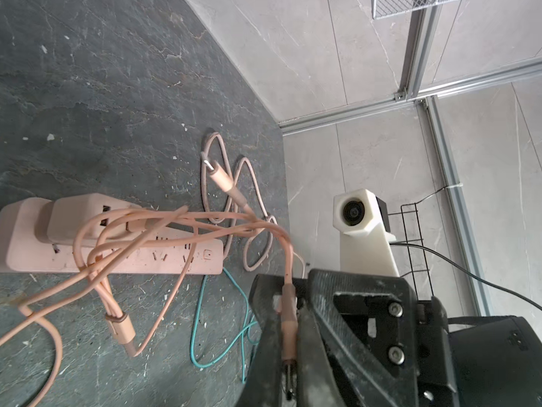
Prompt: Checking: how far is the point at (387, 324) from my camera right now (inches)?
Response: 5.0 in.

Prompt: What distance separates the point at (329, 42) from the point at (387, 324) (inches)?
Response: 22.9 in.

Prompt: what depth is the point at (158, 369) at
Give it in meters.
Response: 0.282 m.

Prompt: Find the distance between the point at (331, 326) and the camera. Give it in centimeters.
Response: 11.1 cm.

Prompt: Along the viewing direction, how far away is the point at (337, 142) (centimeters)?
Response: 81.4 cm.

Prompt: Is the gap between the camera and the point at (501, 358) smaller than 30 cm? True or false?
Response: True.

